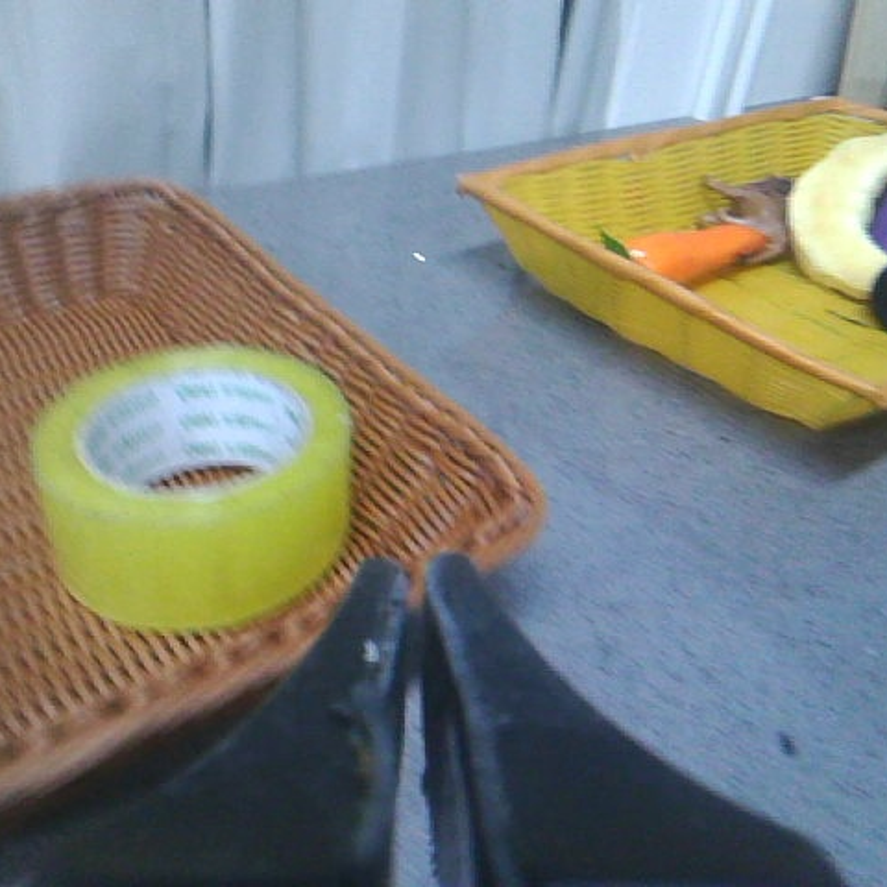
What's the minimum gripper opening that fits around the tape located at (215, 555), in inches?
roughly 4 inches
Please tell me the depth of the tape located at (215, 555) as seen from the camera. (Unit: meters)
roughly 0.29 meters
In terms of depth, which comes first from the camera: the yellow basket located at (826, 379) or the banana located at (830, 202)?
the yellow basket
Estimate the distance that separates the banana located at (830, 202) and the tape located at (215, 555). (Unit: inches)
roughly 19 inches
